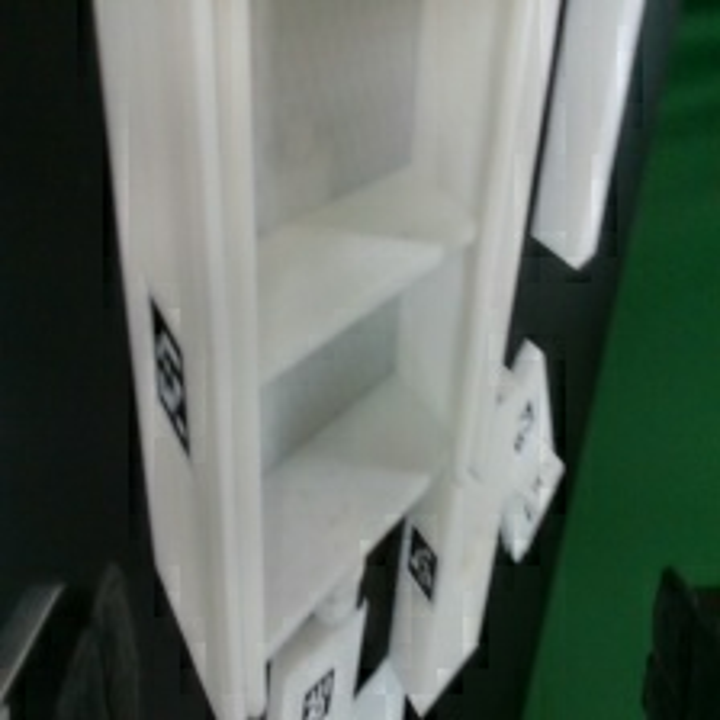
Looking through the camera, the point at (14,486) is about 5.7 inches away.
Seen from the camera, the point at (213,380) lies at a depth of 4.4 inches.
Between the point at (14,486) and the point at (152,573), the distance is 2.1 inches.
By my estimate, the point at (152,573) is 7.3 inches from the camera.
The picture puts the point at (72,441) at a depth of 6.0 inches.
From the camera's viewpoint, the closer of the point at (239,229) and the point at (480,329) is the point at (239,229).
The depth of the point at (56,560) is 6.2 inches.
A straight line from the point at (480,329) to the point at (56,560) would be 6.0 inches long.
